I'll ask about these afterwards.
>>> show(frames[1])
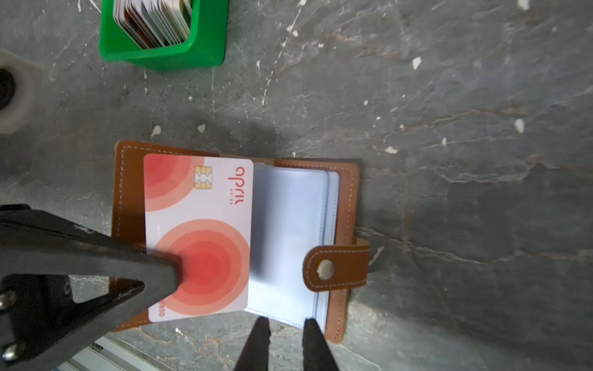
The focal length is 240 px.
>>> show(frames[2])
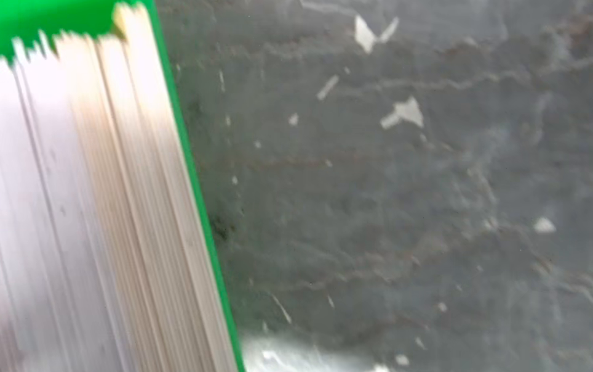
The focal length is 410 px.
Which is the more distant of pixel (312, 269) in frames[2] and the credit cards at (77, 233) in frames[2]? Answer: Pixel (312, 269) in frames[2].
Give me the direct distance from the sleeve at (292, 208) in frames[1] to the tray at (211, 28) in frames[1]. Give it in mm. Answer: 128 mm.
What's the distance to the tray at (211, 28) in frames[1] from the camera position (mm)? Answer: 165 mm.
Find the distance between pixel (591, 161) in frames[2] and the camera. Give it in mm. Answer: 141 mm.
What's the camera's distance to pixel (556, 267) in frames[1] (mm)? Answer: 117 mm.
